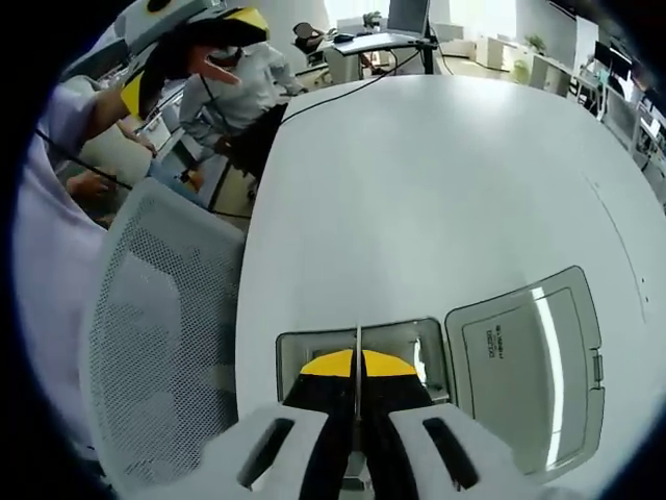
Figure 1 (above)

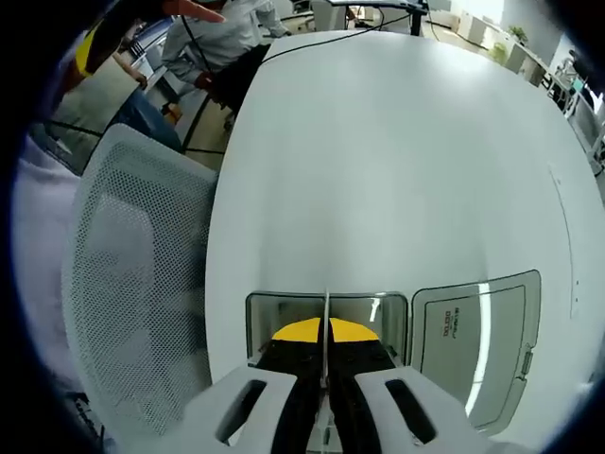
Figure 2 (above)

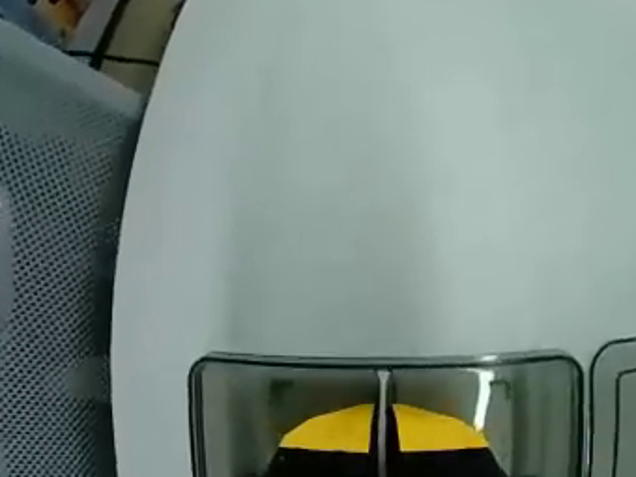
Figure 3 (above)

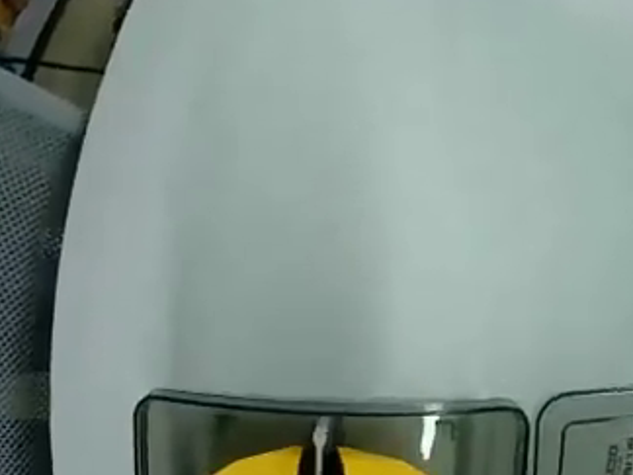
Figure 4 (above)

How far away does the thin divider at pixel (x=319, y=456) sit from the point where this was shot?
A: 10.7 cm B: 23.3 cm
A
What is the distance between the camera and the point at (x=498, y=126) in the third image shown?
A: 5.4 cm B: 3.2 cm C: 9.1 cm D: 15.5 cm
D
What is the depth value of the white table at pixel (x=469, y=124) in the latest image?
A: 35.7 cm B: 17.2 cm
B
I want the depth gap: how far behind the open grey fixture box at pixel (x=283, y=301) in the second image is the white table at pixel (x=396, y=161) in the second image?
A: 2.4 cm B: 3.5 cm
B
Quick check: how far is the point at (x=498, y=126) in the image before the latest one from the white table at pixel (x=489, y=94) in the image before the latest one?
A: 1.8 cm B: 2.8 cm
A
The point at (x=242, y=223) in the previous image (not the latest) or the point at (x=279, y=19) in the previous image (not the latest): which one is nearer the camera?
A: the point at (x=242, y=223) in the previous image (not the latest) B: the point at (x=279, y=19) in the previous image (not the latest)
A
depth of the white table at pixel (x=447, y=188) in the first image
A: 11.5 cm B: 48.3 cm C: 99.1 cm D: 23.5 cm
D
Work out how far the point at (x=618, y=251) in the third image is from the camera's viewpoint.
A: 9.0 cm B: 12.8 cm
B
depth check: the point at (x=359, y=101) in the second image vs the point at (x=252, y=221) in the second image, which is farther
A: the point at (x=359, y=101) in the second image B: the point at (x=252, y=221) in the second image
A
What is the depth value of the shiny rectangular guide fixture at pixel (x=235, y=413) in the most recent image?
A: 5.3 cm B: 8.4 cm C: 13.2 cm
C
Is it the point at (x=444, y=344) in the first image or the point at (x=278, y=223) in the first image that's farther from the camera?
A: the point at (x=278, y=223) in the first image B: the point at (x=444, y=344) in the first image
A
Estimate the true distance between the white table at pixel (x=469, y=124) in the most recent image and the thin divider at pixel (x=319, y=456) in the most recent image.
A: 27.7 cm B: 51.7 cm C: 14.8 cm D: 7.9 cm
C
